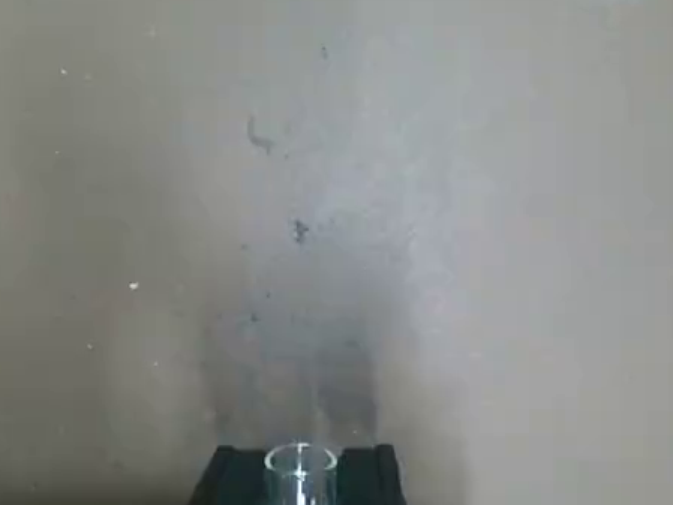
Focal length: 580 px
how far is the spot at [74, 117] from the spot at [245, 213] in real life
(Unit: meters) Answer in a sentence.

My estimate is 0.067m.

What's the distance from my viewpoint to the spot at [490, 108]? (Unit: meters) Answer in a sentence.

It's about 0.200m away.

How far is the spot at [490, 108] away from the spot at [227, 218]? (Unit: meters) Tell me briefly.

Close to 0.096m.

I want to know how far the spot at [543, 501] is from the camera. (Unit: meters) Answer in a sentence.

It's roughly 0.183m from the lens.

